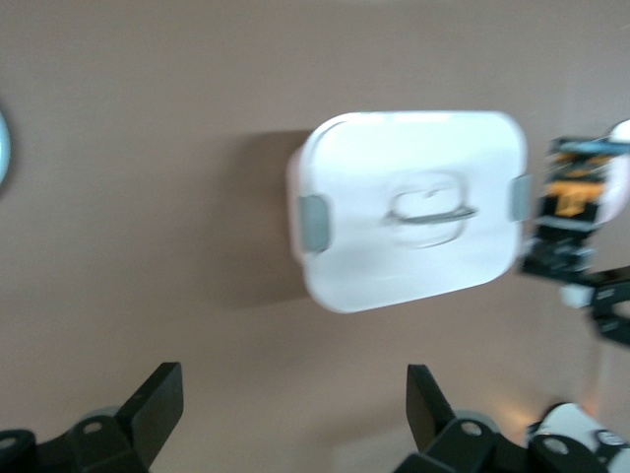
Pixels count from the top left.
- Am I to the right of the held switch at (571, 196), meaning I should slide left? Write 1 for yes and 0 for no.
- 0
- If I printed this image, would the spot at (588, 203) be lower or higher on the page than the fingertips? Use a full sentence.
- In the image, the spot at (588, 203) appears higher than the fingertips.
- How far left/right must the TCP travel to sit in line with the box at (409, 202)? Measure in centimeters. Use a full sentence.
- In the left-right direction, the box at (409, 202) is displaced from the claw by 12.3 centimeters right.
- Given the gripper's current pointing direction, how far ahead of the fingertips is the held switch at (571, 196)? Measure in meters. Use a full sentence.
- Measured along the approach axis, the fingertips are short of the held switch at (571, 196) by 0.056 meters.
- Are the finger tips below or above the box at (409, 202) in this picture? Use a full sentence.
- The finger tips appear below the box at (409, 202) in the picture.
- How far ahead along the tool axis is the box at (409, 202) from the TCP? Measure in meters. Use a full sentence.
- Only counting the approach direction, the box at (409, 202) is forward of the fingertip plane by 0.316 meters.
